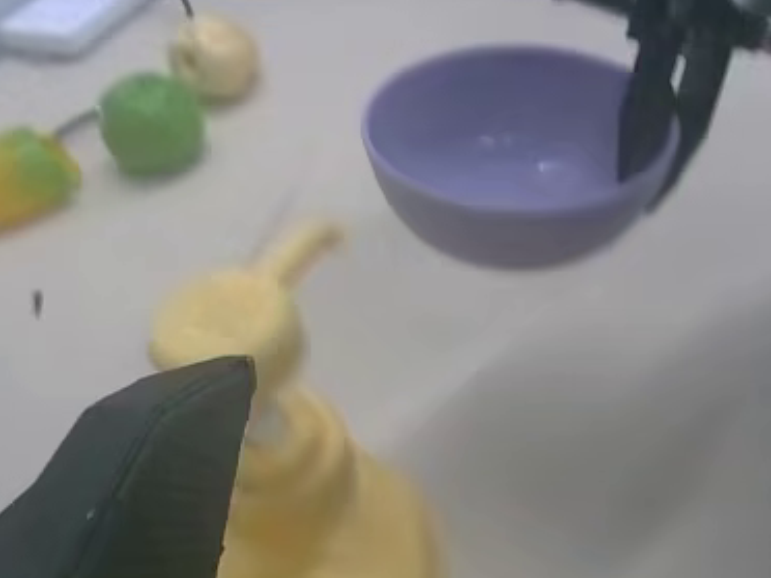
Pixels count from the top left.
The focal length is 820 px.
Query: What's the camera's distance to the bowl? [m] Tell me briefly.
Result: Depth: 0.360 metres.
Query: Measure the width of the bowl from the image. [m] Tell me briefly.
Result: Looks like 0.117 metres.
Query: What is the depth value of the pump? [m] Tell me briefly.
Result: Approximately 0.152 metres.
